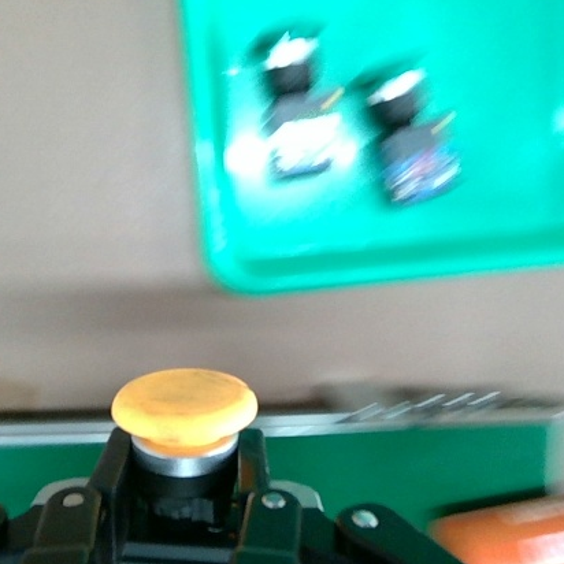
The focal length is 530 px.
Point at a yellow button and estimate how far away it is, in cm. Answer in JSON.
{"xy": [186, 411], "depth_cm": 13.9}
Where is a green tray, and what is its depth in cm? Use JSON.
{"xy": [524, 30], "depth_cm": 31.3}
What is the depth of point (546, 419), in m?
0.26
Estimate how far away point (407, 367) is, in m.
0.33
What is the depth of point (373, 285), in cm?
32.4
